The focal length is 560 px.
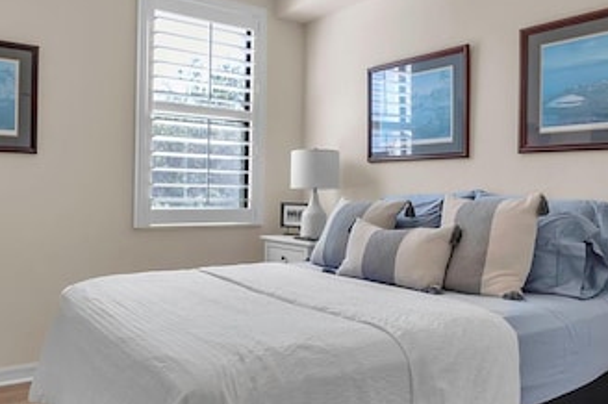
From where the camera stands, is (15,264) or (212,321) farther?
(15,264)

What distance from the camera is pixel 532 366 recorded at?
1961 millimetres

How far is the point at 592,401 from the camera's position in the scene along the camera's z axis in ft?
7.34

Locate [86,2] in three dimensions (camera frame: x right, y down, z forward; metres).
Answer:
(-1.33, -1.21, 3.29)

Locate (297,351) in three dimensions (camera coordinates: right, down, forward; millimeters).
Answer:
(-22, 390, 1475)

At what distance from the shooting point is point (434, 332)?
1.71 metres

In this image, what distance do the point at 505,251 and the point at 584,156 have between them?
2.34 feet

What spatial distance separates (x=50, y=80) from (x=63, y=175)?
56 centimetres

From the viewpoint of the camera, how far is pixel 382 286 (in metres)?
2.38

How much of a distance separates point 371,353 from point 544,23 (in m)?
2.04

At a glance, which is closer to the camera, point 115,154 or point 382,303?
point 382,303

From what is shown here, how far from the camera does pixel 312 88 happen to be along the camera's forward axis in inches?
168

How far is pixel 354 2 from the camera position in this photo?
3.86m

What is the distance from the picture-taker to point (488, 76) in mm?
3068

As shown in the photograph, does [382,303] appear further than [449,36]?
No

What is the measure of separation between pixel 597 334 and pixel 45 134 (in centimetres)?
294

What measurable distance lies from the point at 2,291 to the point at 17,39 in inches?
56.4

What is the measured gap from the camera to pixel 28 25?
3.09 meters

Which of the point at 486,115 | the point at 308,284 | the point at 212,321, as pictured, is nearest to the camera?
the point at 212,321

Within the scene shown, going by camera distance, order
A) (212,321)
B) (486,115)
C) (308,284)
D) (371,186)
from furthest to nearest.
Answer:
(371,186) → (486,115) → (308,284) → (212,321)

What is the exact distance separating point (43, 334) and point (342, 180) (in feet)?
7.12

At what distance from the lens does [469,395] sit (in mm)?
1728

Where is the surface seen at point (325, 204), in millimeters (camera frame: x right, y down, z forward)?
(144, 17, 4142)
